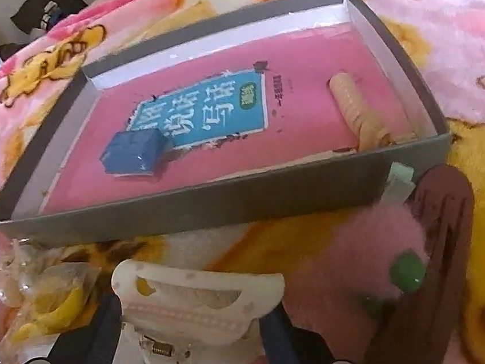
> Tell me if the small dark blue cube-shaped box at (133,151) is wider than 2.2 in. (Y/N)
N
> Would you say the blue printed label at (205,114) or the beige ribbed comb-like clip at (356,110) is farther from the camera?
blue printed label
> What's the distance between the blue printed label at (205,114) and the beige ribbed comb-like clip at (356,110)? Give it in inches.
4.7
